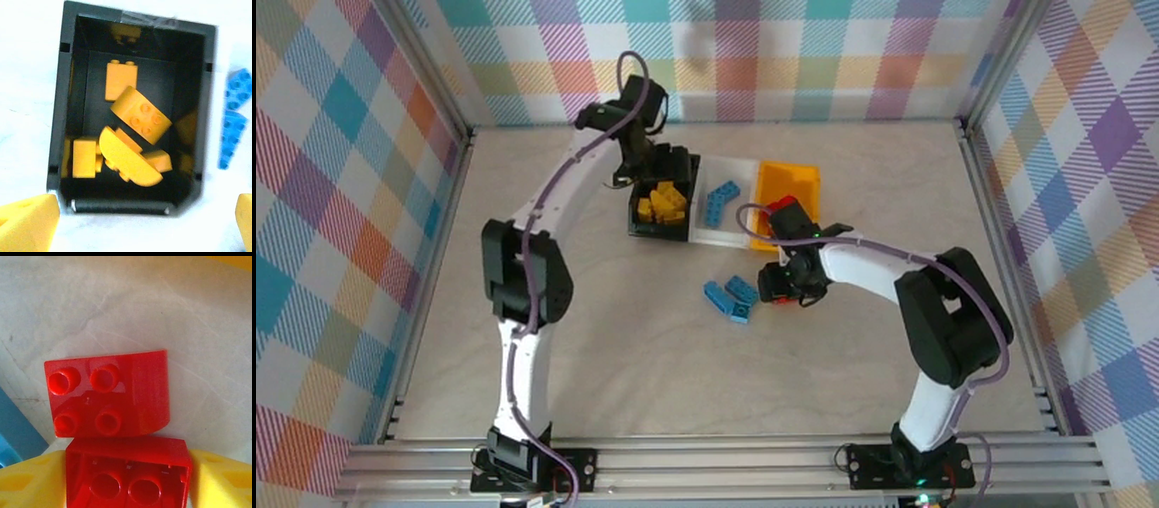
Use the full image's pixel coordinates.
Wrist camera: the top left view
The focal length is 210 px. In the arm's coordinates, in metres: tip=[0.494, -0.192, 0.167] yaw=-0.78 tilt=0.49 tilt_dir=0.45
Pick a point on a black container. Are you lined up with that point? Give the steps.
Black container: at (59, 104)
Where the gripper would land: (129, 170)
Error right in the image ≈ -0.051 m
Error up in the image ≈ 0.052 m
Image right, in the arm's axes = (cos(yaw), sin(yaw)) = (cos(-0.78), sin(-0.78)) = (0.711, -0.703)
Image up, in the arm's axes = (-sin(yaw), cos(yaw)) = (0.703, 0.711)
Move = error right * image right + error up * image up = -0.051 * (0.711, -0.703) + 0.052 * (0.703, 0.711) = (0.000, 0.073) m
Target = tip + move = (0.494, -0.192) + (0.000, 0.073) = (0.494, -0.119) m
Distance to move = sqrt(0.000^2 + 0.073^2) = 0.073 m
Lined up (within 0.02 m)? 0.073 >= 0.02, so no
